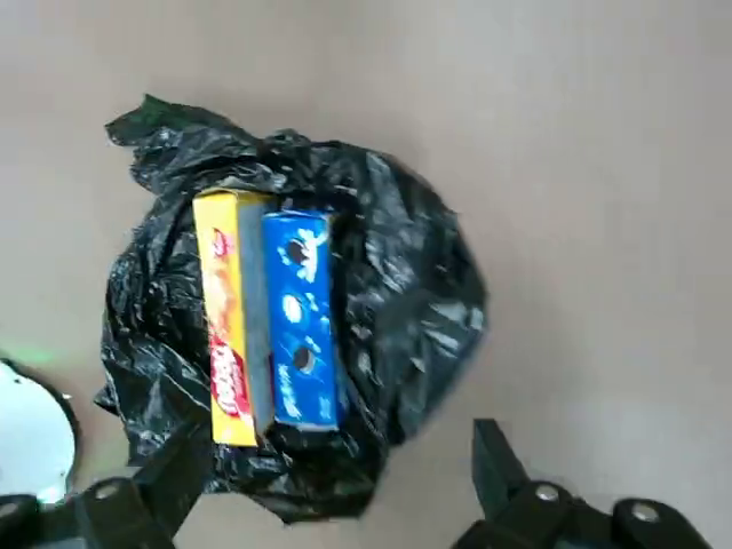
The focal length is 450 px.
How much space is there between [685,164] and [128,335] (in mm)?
499

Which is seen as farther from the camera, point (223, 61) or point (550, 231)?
point (223, 61)

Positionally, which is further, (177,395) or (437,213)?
(177,395)

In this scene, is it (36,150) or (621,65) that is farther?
(36,150)

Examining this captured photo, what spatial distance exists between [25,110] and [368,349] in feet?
1.487

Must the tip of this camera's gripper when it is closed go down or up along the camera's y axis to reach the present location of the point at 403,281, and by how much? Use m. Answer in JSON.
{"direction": "up", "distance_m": 0.050}

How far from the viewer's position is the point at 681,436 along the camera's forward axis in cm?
34.9

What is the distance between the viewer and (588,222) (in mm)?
337

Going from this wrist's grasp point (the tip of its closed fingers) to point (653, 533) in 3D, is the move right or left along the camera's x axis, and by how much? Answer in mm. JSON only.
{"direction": "right", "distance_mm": 62}

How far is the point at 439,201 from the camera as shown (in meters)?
0.287

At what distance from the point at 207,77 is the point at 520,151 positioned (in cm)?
28.3

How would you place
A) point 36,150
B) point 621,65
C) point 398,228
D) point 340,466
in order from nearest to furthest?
point 398,228 < point 621,65 < point 340,466 < point 36,150

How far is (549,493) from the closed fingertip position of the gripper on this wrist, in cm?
7.8

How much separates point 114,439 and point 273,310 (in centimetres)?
32.5

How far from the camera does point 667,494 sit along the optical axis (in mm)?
361

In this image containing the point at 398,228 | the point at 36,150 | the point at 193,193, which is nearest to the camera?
the point at 398,228

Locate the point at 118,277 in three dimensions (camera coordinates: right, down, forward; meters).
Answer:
(-0.248, -0.003, 0.438)

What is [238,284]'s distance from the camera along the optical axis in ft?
1.079

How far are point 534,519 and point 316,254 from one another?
268 mm

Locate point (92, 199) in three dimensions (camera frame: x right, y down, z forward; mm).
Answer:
(-290, -86, 463)

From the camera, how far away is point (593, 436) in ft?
1.209

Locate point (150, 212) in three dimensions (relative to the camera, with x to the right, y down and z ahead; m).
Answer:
(-0.218, -0.069, 0.443)

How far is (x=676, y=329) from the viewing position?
335mm

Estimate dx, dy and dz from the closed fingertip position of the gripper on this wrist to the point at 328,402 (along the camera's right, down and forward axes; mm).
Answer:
(-24, 48, 206)

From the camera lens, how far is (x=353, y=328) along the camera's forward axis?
32.1 cm

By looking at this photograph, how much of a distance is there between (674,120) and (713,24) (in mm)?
61

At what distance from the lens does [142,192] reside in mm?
444
